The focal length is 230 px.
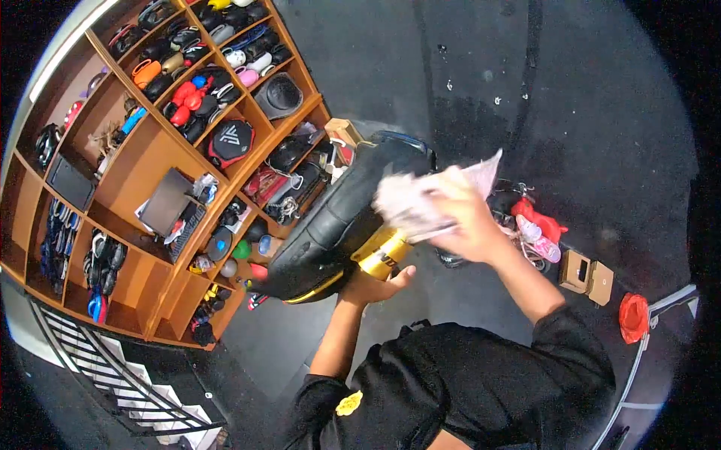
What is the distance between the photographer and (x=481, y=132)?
3.311 feet

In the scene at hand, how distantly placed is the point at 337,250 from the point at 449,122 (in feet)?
3.697

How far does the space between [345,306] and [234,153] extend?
4.690 ft

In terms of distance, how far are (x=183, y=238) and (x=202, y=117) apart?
800 mm

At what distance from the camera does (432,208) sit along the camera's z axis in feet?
0.824

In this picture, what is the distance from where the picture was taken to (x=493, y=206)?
52.41 inches

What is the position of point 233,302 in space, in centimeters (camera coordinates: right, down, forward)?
(-105.3, 63.0, 180.4)

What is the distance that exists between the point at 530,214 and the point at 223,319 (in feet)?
8.390

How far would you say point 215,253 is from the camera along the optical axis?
163.9cm

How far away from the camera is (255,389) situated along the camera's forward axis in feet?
5.433

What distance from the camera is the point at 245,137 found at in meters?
1.399

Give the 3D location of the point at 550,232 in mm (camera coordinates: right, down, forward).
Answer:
(1329, 2, 1118)

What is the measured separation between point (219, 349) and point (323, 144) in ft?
7.008

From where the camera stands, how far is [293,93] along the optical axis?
4.850 ft

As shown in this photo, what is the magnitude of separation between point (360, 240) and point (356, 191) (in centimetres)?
8.0

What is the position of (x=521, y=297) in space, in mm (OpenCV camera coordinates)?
(285, 111, 299)

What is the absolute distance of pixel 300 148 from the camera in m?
1.910

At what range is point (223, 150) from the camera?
1331mm
